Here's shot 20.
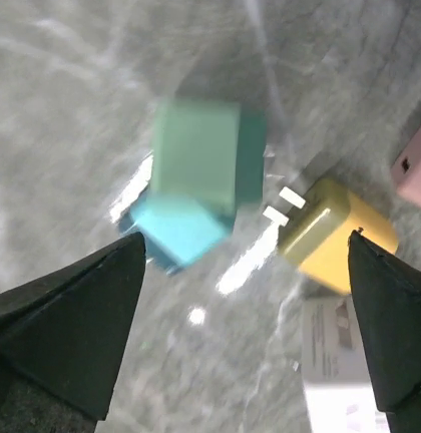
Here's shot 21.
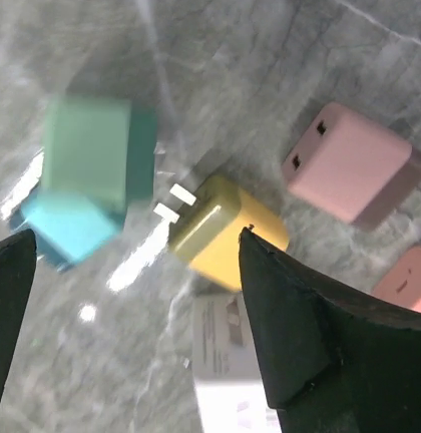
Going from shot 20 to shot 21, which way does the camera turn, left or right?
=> right
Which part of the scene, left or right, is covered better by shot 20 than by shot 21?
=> left
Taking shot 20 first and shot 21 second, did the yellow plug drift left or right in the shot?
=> left
